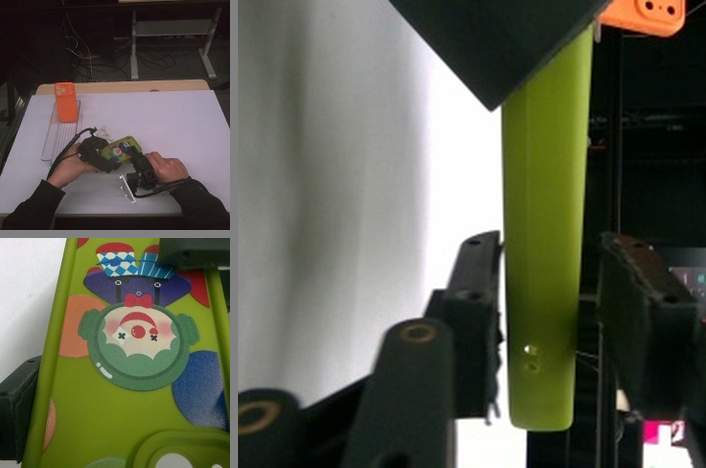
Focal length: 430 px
Prompt: Estimate the real-world distance between the thin case @ (541, 242) and the surface at (418, 229).
A: 118 millimeters B: 208 millimeters C: 367 millimeters D: 67 millimeters
Response: A: 118 millimeters

Prompt: Does the thin case @ (541, 242) fall at a range of less than 200 millimeters from the camera?
A: Yes B: No
Response: A: Yes

Prompt: I'd like the distance from the camera to the surface at (576, 201).
A: 45 millimeters B: 91 millimeters
Response: B: 91 millimeters

Prompt: distance the surface at (657, 67) and the surface at (352, 98)
A: 756 millimeters B: 1487 millimeters
Response: B: 1487 millimeters

Prompt: the surface at (371, 264) or the surface at (657, 67) nearer to camera
A: the surface at (371, 264) B: the surface at (657, 67)
Response: A: the surface at (371, 264)

Prompt: camera to the surface at (311, 419) longer than camera to the surface at (418, 229)?
A: Yes B: No
Response: B: No

Prompt: Say whether the surface at (566, 233) sits closer to the lens than the surface at (352, 98) does.
A: Yes B: No
Response: A: Yes

Prompt: Judging from the image, how far is the surface at (576, 201) from the surface at (371, 264)?
A: 246 millimeters B: 156 millimeters C: 99 millimeters
Response: C: 99 millimeters

